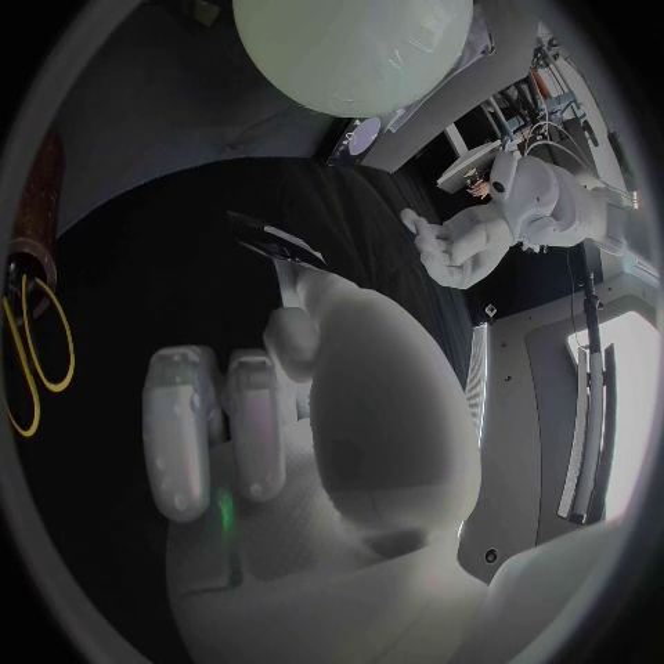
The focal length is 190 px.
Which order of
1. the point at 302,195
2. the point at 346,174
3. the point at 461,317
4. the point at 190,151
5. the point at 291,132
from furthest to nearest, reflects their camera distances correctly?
the point at 461,317 > the point at 346,174 > the point at 302,195 > the point at 291,132 > the point at 190,151

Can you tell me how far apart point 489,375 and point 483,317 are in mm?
1064

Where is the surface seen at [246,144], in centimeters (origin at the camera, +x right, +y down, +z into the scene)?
(-12.2, -22.8, 21.3)

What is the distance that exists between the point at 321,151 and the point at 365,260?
657 mm

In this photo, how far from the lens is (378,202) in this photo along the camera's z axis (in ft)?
3.737

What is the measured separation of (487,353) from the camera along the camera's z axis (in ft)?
6.016

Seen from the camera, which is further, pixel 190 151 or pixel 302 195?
pixel 302 195

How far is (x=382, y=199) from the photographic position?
1.193m

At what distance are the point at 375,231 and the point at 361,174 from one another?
1.255 ft

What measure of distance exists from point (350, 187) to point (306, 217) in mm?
455

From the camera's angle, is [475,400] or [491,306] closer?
[475,400]

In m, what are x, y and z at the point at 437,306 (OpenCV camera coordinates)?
(0.978, -0.178, 1.469)

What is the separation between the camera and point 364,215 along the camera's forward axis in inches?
39.27

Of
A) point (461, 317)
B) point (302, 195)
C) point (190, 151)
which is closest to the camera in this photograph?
point (190, 151)

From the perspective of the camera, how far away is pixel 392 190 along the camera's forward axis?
4.426ft

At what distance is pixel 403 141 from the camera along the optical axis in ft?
1.351

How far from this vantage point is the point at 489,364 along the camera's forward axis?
1.698 m

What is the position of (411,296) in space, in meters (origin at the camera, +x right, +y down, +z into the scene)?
(0.574, -0.190, 1.180)

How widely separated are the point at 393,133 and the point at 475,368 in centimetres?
228.8

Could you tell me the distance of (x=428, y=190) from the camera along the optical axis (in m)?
2.198

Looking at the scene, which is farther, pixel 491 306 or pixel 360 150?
pixel 491 306

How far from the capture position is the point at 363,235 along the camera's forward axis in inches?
37.37

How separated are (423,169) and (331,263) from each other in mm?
2600
